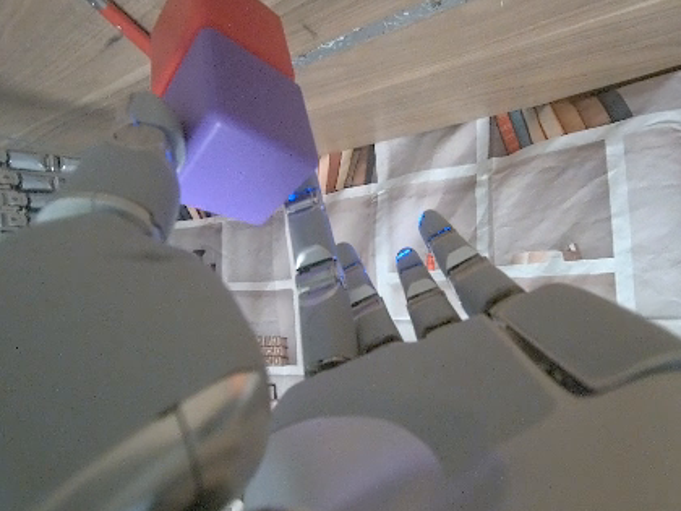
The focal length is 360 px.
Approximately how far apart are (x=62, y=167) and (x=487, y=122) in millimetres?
551

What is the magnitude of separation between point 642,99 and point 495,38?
0.696 feet

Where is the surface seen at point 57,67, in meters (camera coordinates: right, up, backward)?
(-0.282, 0.174, -0.398)

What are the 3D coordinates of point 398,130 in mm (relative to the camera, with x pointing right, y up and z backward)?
(94, 183, -574)

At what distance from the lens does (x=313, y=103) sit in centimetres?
47.4

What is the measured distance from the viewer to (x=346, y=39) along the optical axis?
13.55 inches

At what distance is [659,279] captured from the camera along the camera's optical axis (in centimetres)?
38.2

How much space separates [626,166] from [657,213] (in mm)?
60

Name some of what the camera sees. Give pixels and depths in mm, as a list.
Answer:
- toy (235,104): 121 mm

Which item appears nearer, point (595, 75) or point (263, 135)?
point (263, 135)

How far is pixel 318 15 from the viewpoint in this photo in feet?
1.020

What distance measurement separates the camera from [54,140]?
1.978ft

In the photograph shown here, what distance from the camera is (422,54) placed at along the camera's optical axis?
1.193 ft

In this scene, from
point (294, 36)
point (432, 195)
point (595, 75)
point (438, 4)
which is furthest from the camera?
point (432, 195)

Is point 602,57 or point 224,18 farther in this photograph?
point 602,57

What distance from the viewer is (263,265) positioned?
2.575ft

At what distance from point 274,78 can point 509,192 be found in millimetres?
439

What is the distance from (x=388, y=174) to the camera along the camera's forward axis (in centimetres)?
62.1
